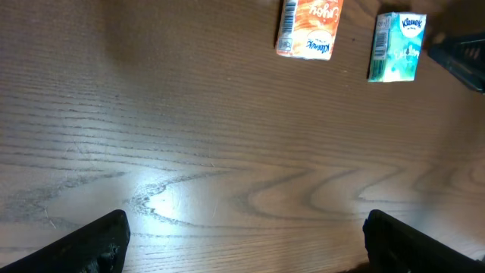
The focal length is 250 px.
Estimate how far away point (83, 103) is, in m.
0.200
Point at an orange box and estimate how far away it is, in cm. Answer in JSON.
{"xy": [311, 16], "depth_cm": 22.0}
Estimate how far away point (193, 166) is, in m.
0.258
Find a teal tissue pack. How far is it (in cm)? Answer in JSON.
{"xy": [399, 26], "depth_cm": 28.7}
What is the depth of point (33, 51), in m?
0.177
